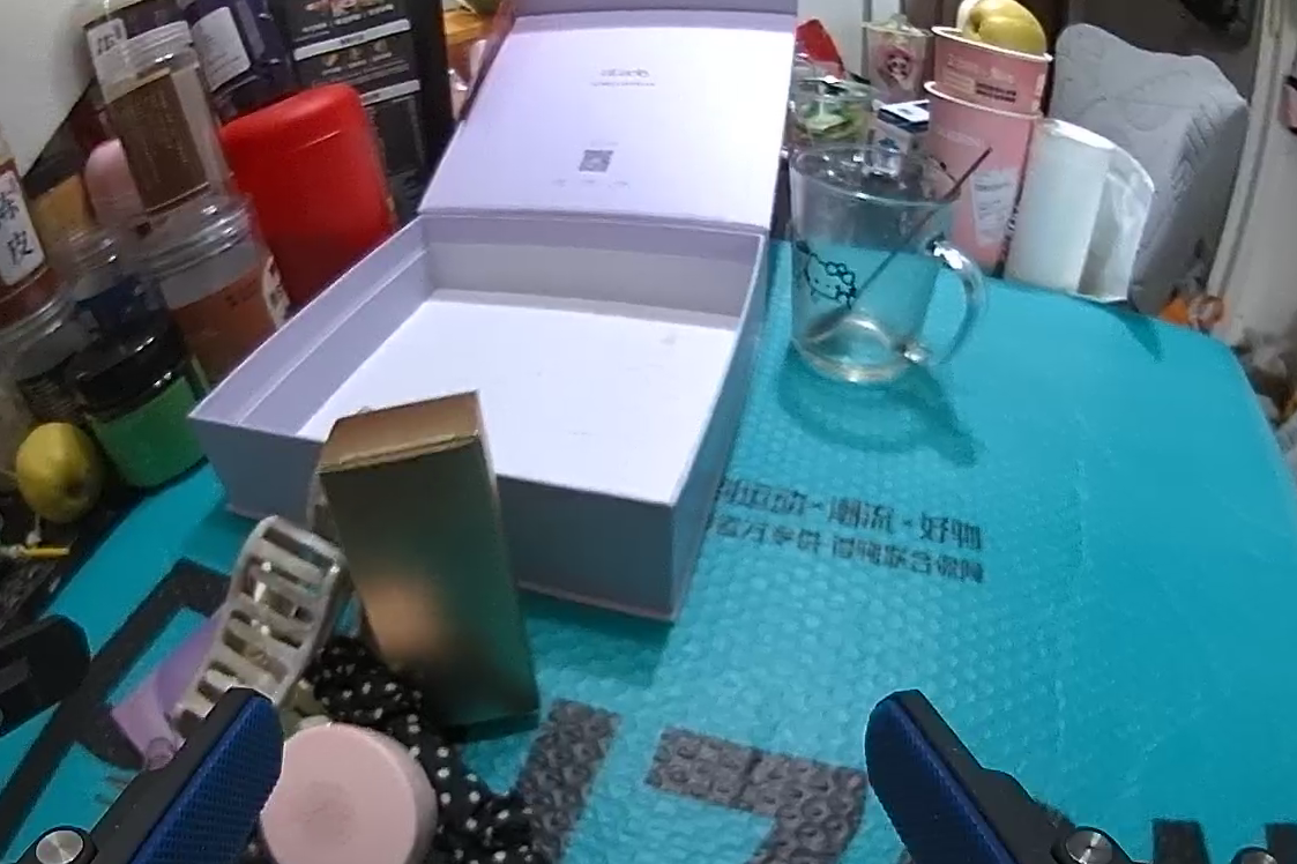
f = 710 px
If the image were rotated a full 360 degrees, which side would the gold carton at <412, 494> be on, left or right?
left

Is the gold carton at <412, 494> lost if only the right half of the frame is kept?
yes

